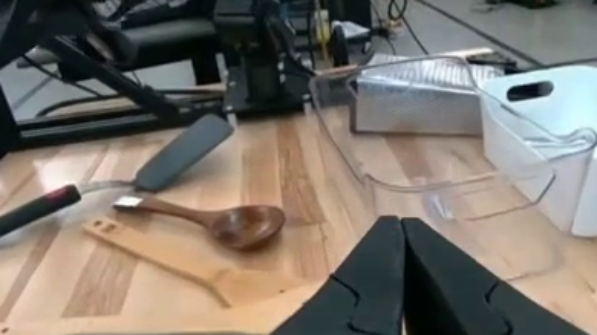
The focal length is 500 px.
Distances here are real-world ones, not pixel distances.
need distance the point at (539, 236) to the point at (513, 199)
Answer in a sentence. That's roughly 11.3 cm.
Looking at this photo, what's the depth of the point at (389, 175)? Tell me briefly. 53.1 cm or so.
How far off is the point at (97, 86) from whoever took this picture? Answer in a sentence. It's 86.3 cm away.
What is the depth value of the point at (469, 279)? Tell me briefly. 7.2 cm, roughly.
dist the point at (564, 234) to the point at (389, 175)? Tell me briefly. Roughly 18.8 cm.
